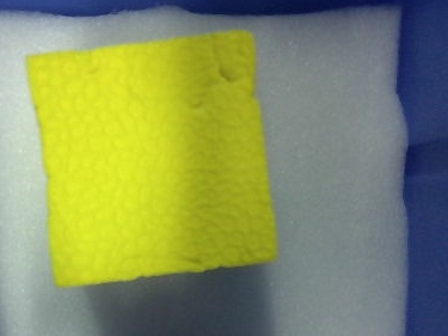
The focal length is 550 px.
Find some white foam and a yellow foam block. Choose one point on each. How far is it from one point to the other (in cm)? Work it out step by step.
White foam: pixel (311, 321), depth ≈ 20.2 cm
Yellow foam block: pixel (152, 124), depth ≈ 13.8 cm
Offset across the image ≈ 8.2 cm
Depth offset = 20.2 - 13.8 = 6.4 cm
Straight-line distance = √(offset across the image² + depth offset²) = √(8.2² + 6.4²) = 10.4 cm
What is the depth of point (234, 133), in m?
0.139
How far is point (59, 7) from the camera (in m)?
0.195
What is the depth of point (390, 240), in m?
0.202
